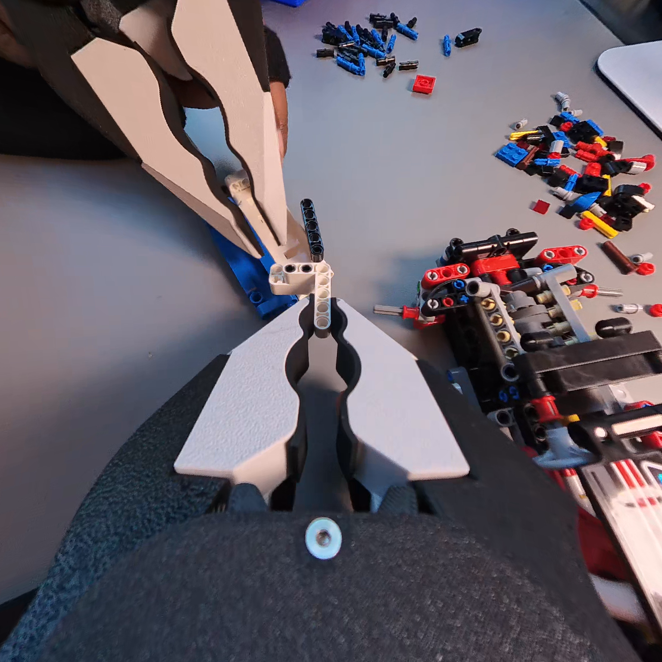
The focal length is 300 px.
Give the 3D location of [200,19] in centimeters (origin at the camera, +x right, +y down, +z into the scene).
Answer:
(-5.0, -12.0, 11.3)

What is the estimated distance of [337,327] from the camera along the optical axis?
12.7 centimetres

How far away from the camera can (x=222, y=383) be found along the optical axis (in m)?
0.09

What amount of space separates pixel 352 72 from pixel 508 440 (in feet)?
1.04

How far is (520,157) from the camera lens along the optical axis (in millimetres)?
219

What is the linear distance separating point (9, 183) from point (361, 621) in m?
0.32

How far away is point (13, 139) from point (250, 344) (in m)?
0.27

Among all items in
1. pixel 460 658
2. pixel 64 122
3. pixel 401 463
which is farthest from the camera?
pixel 64 122

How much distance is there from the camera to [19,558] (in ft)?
0.42

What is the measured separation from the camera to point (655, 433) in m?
0.09

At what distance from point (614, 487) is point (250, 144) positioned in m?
0.17

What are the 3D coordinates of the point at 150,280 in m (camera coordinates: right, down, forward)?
(-0.111, -0.031, 0.182)

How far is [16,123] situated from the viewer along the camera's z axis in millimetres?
207

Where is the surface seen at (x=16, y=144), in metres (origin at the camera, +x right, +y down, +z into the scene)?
(-0.229, -0.135, 0.213)

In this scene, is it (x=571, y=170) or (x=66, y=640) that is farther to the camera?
(x=571, y=170)

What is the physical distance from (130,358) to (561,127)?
34.1 cm

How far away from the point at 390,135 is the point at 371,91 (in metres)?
0.06

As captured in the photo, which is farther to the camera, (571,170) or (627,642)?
(571,170)

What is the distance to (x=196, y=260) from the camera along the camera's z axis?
0.19 meters

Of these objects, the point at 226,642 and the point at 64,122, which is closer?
the point at 226,642

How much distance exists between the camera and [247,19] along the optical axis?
0.12 metres

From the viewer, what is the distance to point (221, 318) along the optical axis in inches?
6.81

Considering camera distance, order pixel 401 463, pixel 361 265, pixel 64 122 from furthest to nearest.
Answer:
pixel 64 122 > pixel 361 265 > pixel 401 463
